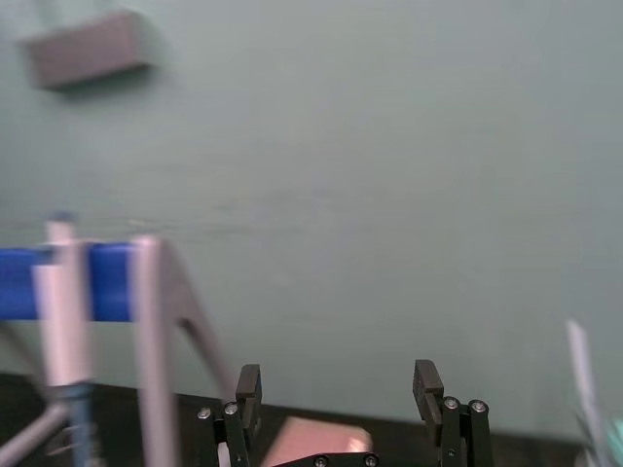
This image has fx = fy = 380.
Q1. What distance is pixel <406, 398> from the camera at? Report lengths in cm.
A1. Pixel <406, 398> sits about 76.7 centimeters away.

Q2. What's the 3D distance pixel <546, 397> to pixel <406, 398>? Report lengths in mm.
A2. Approximately 249 millimeters.

